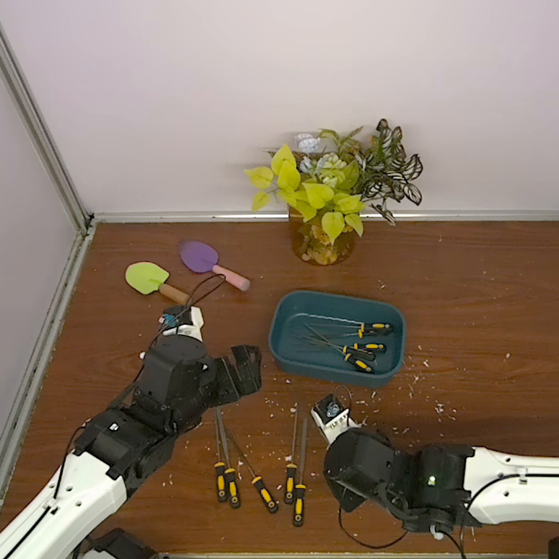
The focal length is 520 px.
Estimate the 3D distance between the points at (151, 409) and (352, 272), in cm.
65.2
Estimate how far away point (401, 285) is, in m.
1.112
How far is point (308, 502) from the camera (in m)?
0.832
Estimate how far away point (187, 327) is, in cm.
70.1
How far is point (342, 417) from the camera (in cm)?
70.1
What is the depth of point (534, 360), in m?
1.006
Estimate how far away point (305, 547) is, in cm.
79.3
